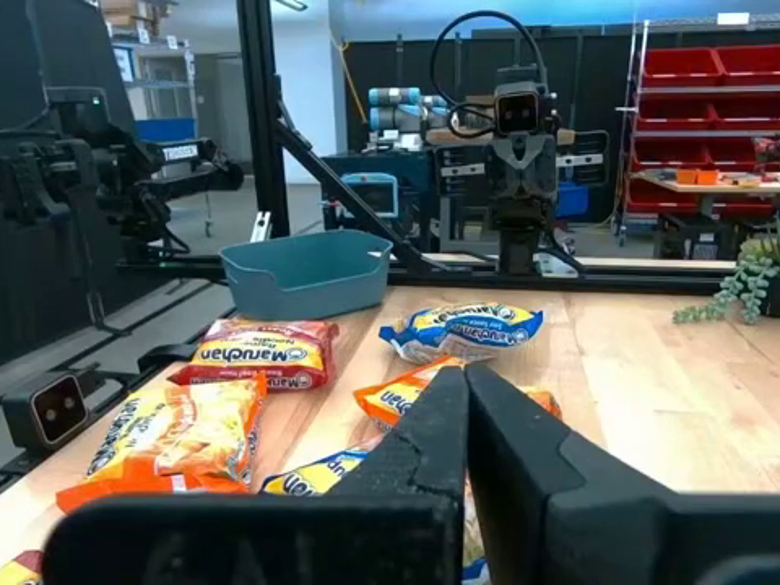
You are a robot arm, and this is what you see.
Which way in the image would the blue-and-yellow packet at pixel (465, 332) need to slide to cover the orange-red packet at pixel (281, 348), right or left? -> left
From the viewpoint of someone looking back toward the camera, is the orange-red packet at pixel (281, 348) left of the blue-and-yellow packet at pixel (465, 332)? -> no
